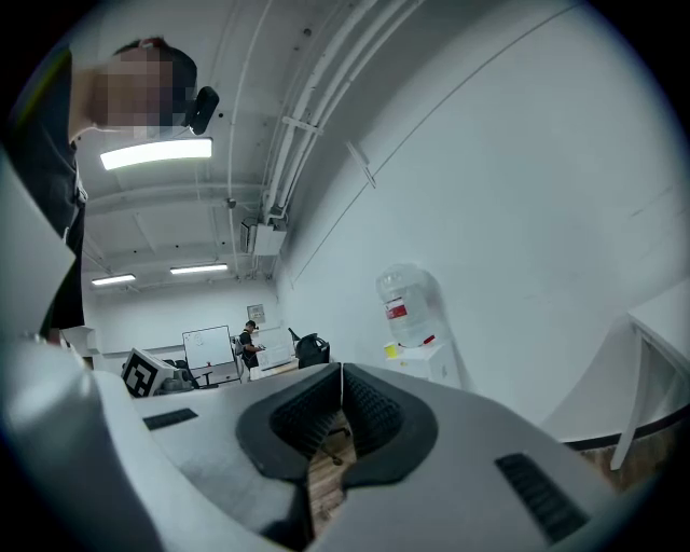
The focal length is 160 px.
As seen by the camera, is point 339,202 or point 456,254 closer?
point 456,254

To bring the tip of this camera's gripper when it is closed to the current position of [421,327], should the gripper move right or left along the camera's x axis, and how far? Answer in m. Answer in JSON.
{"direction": "right", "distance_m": 0.415}

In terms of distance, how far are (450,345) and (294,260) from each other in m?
2.769

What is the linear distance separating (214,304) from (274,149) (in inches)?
157.89

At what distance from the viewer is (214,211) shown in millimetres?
2277

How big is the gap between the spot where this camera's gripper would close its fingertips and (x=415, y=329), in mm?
831

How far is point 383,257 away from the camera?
1.222 metres

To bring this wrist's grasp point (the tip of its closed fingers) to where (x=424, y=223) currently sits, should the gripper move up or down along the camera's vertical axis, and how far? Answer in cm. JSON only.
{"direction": "up", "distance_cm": 41.3}

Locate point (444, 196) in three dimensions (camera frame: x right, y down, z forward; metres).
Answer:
(0.564, -0.484, 0.772)

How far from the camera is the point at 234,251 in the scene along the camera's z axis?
112.13 inches

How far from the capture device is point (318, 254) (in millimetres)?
2123

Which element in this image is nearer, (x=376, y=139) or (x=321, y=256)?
(x=376, y=139)

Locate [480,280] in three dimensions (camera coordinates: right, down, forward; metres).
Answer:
(0.684, -0.007, 0.682)

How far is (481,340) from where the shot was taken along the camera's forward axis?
68.4cm

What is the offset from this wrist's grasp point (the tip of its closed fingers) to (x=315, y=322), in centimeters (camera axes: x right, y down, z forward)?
(-45.9, 58.8, 237.7)

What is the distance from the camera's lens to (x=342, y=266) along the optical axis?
1694 mm

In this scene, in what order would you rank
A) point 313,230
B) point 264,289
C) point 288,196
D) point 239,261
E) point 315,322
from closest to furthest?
point 288,196
point 313,230
point 315,322
point 239,261
point 264,289

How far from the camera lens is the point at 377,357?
1.384 meters

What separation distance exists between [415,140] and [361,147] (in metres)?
0.596

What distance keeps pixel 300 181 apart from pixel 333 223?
1.162 meters

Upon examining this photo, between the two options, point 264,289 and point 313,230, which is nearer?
point 313,230

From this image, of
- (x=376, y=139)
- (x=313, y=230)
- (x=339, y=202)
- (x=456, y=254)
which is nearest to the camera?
(x=456, y=254)

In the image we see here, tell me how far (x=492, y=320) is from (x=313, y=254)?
2.114 m

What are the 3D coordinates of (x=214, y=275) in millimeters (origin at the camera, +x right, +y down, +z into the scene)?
(-3500, -181, 3648)

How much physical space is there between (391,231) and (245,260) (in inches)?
153.03

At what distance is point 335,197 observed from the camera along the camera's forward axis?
1.661 metres

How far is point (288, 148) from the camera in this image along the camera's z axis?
1231 millimetres
